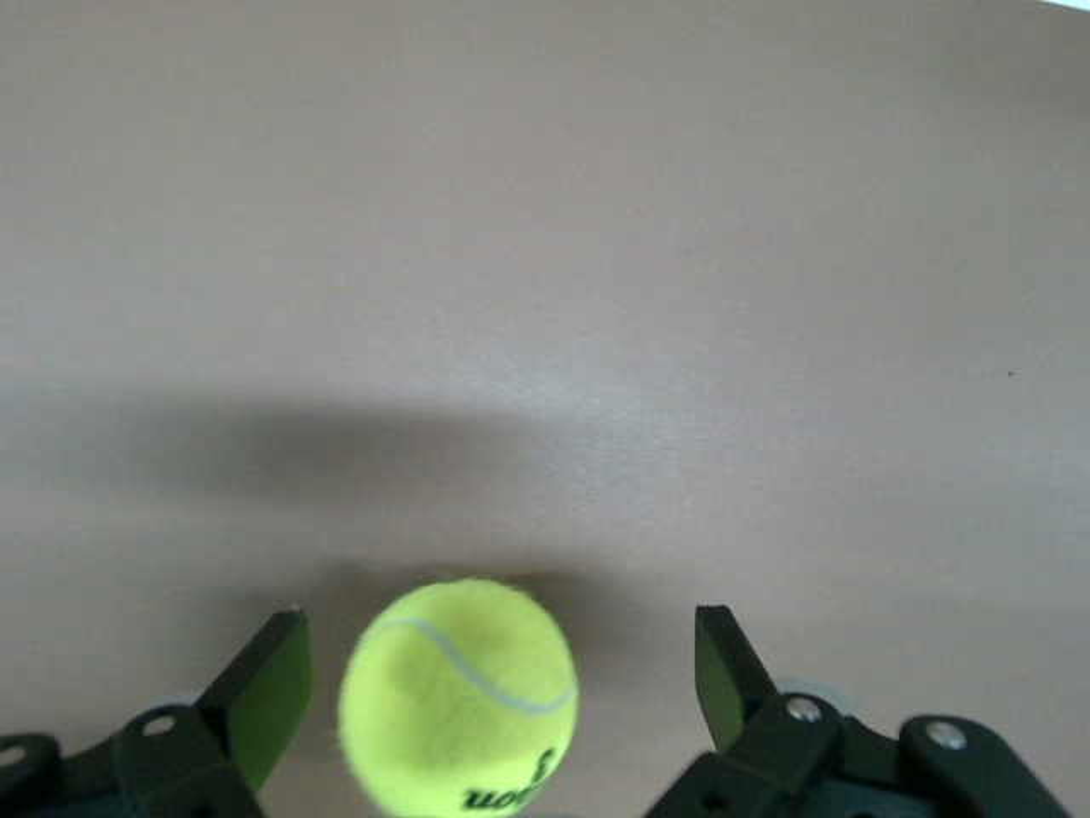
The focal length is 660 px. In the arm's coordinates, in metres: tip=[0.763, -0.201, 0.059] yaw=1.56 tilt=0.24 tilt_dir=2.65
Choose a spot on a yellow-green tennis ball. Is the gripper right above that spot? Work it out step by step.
Yellow-green tennis ball: at (460, 691)
Where the gripper would land: (503, 641)
Error right in the image ~ -0.011 m
Error up in the image ~ -0.010 m
Image right, in the arm's axes = (cos(yaw), sin(yaw)) = (cos(1.56), sin(1.56)) = (0.011, 1.000)
Image up, in the arm's axes = (-sin(yaw), cos(yaw)) = (-1.000, 0.011)
Move = error right * image right + error up * image up = -0.011 * (0.011, 1.000) + (-0.010) * (-1.000, 0.011) = (0.010, -0.011) m
Target = tip + move = (0.763, -0.201) + (0.010, -0.011) = (0.773, -0.212) m
Length of the move = sqrt(0.010**2 + (-0.011)**2) = 0.015 m
Lined up (within 0.02 m)? 0.015 < 0.02, so yes
